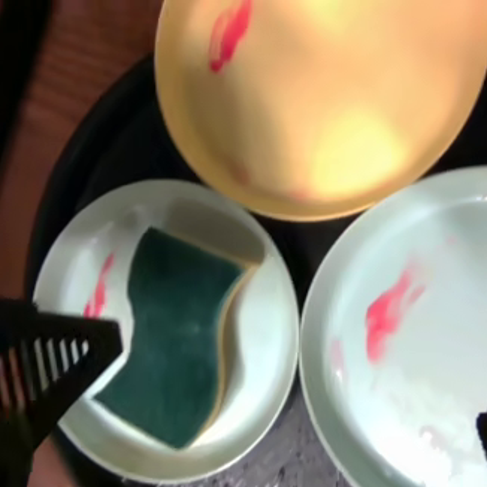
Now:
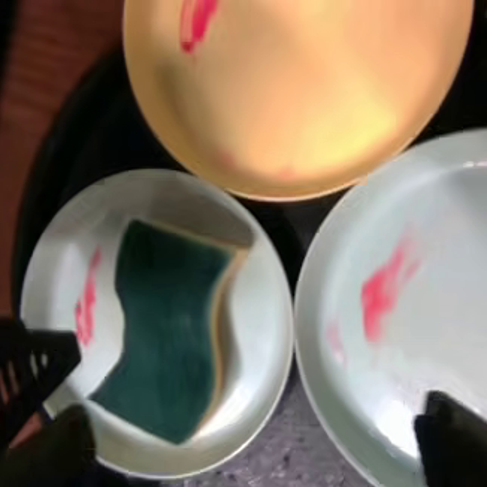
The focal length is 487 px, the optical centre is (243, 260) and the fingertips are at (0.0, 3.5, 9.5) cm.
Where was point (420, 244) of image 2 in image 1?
[426, 270]
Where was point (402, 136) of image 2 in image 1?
[416, 167]
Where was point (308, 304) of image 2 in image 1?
[314, 320]
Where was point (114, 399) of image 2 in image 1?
[118, 401]
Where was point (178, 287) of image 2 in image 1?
[189, 296]
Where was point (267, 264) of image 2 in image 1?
[277, 281]
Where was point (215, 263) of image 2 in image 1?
[227, 276]
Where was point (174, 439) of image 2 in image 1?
[173, 445]
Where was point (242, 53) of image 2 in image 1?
[267, 75]
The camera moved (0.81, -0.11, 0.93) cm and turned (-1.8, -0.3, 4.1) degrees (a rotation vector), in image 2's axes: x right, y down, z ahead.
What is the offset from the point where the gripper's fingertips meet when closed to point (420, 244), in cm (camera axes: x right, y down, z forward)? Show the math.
In image 1: (426, 270)
Lens distortion: small
Corrected for the turn = (426, 270) rotated by (1.8, 0.3, -4.1) degrees = (429, 241)
Disparity in x = 429 - 420 = 9 px, too small to triangulate
Depth by eye ≈ 25.1 cm
Right of the camera = (x - centre x) · depth / focal length = (420 - 243) · 25.1 / 487 = 9.1 cm
Down from the camera = (y - centre y) · depth / focal length = (244 - 260) · 25.1 / 487 = -0.8 cm
Offset = (right, down, depth) - fingertips = (9.1, -0.8, 25.1) - (0.0, 3.5, 9.5) = (9.1, -4.3, 15.6) cm
Between the fingers? no
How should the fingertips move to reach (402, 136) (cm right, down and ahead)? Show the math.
In image 1: (416, 167)
Lens distortion: small
Corrected for the turn = (416, 167) rotated by (1.8, 0.3, -4.1) degrees = (412, 138)
Disparity in x = 412 - 402 = 10 px
Pixels from centre = 412 - 243 = 169 px
Depth = (focal length · move right - pixels from centre · move ahead) / disparity = (487 · 0.81 - 169 · 0.93) / 10 = (394.47 - 157.17) / 10 = 237.3 / 10 = 23.7 cm
Right of the camera = (x - centre x) · depth / focal length = (402 - 243) · 23.7 / 487 = 7.7 cm
Down from the camera = (y - centre y) · depth / focal length = (136 - 260) · 23.7 / 487 = -6.0 cm
Offset = (right, down, depth) - fingertips = (7.7, -6.0, 23.7) - (0.0, 3.5, 9.5) = (7.7, -9.5, 14.2) cm
Between the fingers? no
